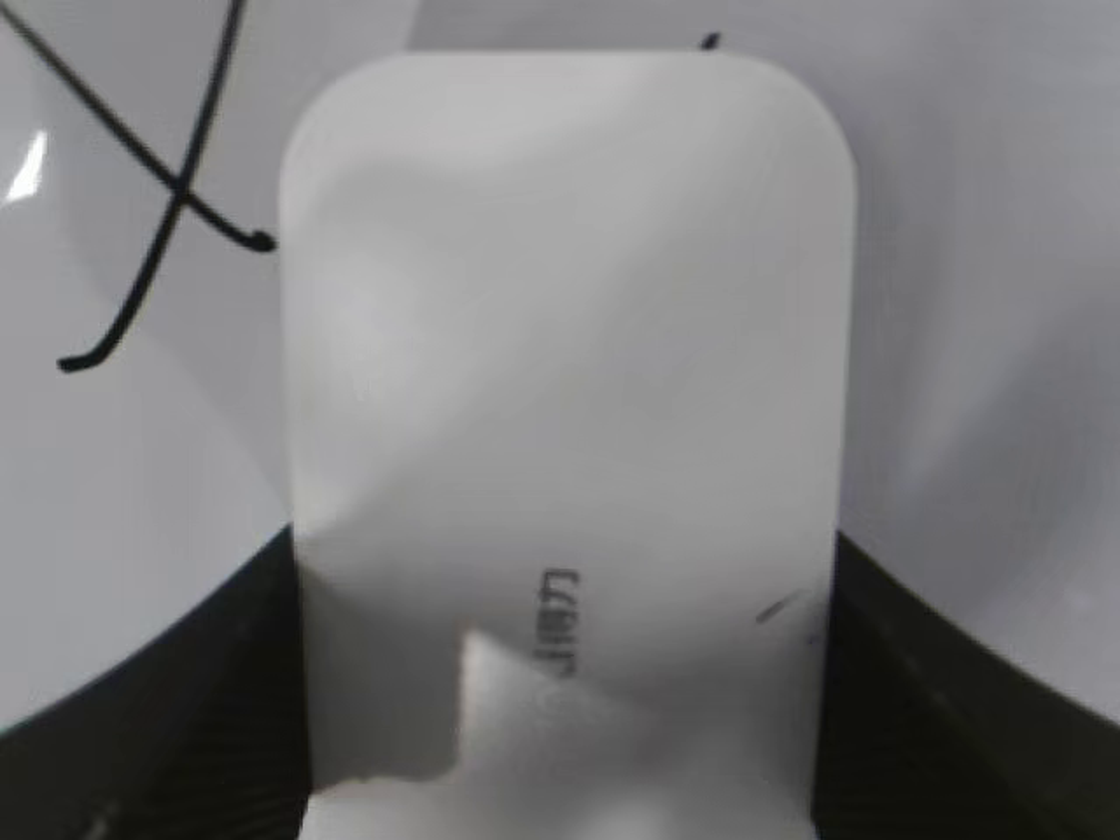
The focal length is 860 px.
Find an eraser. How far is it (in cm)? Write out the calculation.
Pixel: (562, 349)
Opposite edges: (289, 445), (840, 445)
Span in the image = 840 − 289 = 551 px
Physical span ≈ 6.1 cm
Depth = focal length × physical span / span in the image = 860 × 6.1 / 551 = 9.5 cm
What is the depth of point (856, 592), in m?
0.093
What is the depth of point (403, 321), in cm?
9.3
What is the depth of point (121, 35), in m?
0.115
